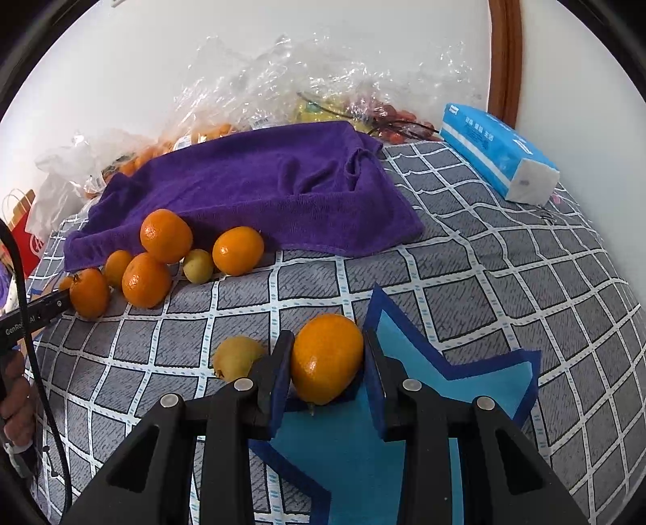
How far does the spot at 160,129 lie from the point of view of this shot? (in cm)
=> 38.2 cm
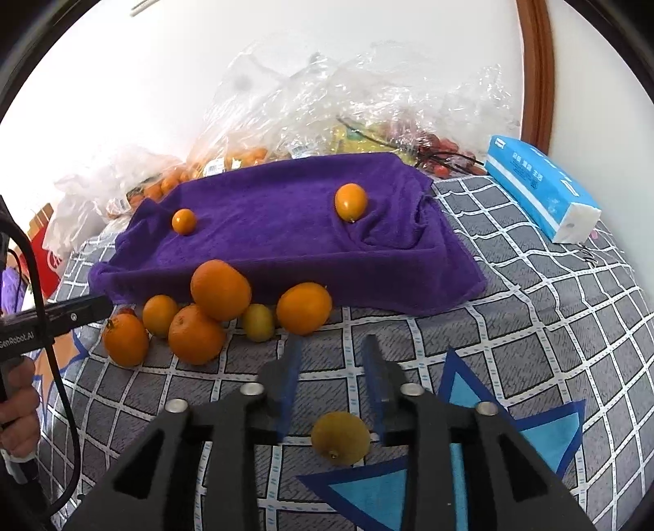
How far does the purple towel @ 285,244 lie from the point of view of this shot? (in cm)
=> 22.5 cm
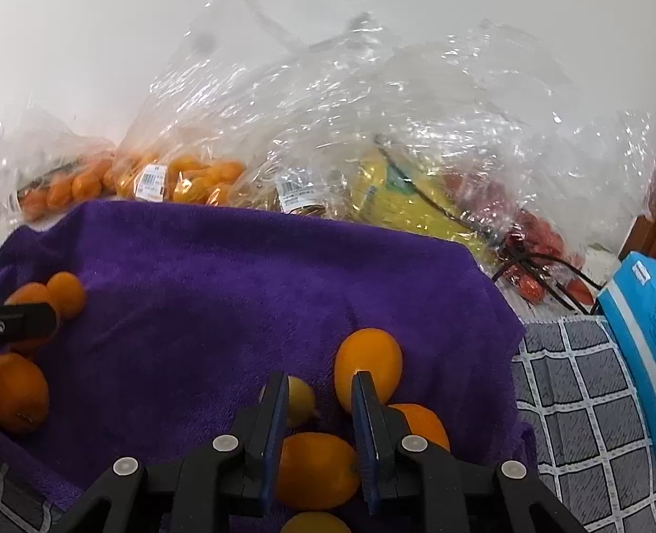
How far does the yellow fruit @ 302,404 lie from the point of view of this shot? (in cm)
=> 12.9 cm
